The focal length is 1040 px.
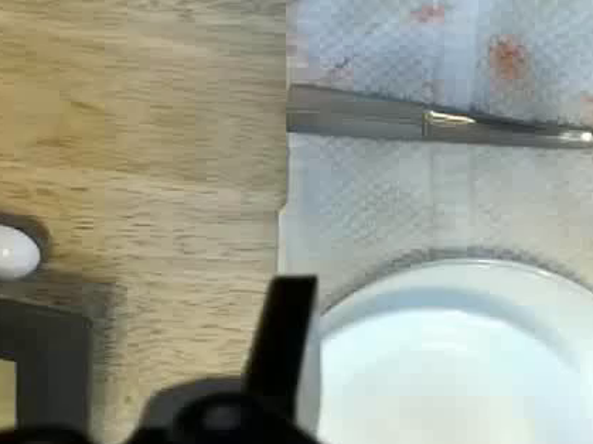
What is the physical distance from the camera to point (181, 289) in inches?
17.61

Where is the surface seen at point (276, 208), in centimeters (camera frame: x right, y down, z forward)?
(-0.8, -0.6, 42.9)

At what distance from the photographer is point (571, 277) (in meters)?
0.415

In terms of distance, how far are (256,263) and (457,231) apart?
0.280 ft

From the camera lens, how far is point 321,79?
1.330 feet

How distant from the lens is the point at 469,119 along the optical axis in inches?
15.69

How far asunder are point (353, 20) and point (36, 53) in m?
0.127

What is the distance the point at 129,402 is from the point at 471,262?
16.7 centimetres

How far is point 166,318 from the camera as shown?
1.486 feet

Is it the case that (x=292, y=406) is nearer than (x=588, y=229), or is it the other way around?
(x=292, y=406)

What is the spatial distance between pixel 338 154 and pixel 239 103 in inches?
1.75

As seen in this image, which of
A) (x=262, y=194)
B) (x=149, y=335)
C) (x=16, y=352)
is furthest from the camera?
(x=149, y=335)

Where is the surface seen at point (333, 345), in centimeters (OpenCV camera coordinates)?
(1.5, 4.9, 41.4)

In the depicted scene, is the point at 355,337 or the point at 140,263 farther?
the point at 140,263

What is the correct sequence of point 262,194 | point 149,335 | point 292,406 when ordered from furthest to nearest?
point 149,335
point 262,194
point 292,406

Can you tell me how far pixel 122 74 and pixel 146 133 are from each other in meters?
0.025

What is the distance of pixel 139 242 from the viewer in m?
0.443

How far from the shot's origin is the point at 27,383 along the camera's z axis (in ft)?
1.332

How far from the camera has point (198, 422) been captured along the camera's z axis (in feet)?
0.381

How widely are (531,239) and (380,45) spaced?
0.099 meters

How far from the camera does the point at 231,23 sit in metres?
0.407

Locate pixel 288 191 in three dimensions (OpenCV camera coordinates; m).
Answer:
(-0.003, -0.012, 0.426)
